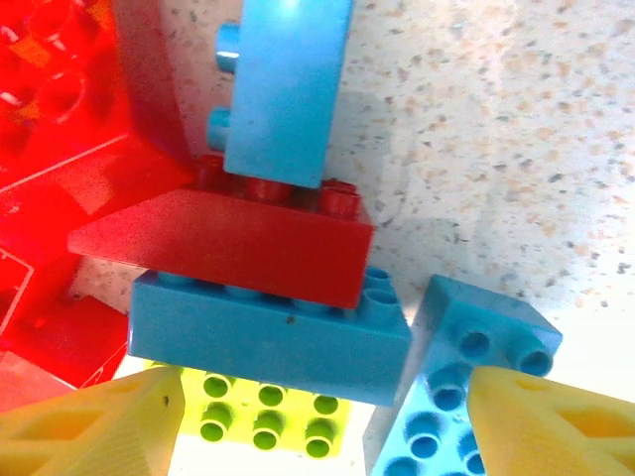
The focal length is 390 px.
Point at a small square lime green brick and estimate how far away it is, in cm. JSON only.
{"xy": [228, 409], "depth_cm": 11.7}
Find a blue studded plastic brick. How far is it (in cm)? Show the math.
Position in the image: (189, 322)
Opposite edges: (133, 291), (410, 342)
Span in pixels = √((410 − 133)² + (342 − 291)²) = 282 px
Physical span ≈ 6.1 cm
Distance = focal length × physical span / span in pixels = 390 × 6.1 / 282 = 8.4 cm
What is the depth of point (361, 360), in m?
0.087
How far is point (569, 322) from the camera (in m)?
0.116
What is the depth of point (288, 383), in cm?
8.9
